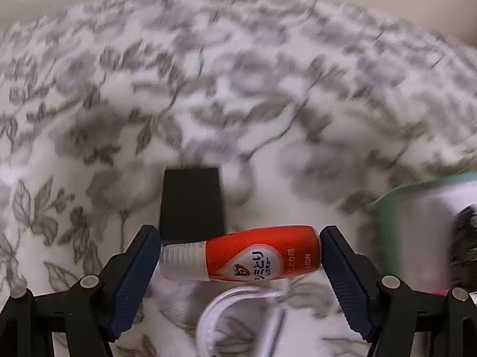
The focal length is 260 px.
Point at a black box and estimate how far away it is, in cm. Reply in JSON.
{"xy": [191, 203], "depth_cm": 15.7}
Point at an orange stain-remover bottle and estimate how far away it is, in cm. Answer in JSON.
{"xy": [242, 254], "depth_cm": 11.1}
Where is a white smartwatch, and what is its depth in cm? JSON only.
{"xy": [239, 329], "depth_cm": 14.3}
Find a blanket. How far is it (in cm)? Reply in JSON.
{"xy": [109, 124], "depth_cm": 21.9}
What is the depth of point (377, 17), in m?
0.317
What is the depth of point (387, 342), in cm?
4.8
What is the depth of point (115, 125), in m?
0.218
